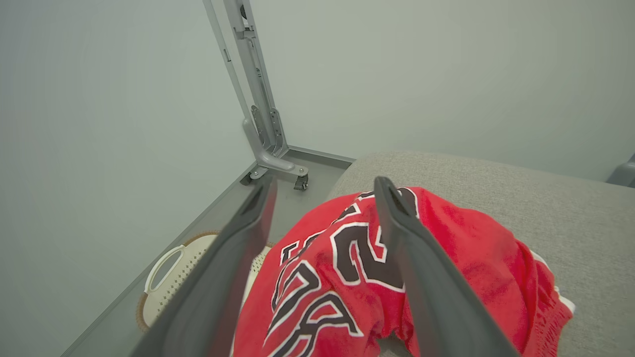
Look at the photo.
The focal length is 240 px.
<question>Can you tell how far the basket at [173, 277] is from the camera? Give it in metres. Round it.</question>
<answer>0.50 metres</answer>
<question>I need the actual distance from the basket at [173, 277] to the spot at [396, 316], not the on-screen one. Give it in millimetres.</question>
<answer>502 millimetres</answer>
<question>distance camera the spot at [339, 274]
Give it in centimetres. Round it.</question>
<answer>15 centimetres</answer>
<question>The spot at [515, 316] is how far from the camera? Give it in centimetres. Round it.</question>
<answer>15 centimetres</answer>
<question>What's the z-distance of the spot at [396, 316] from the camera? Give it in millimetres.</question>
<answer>167 millimetres</answer>
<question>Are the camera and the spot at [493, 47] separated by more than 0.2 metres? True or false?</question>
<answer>true</answer>
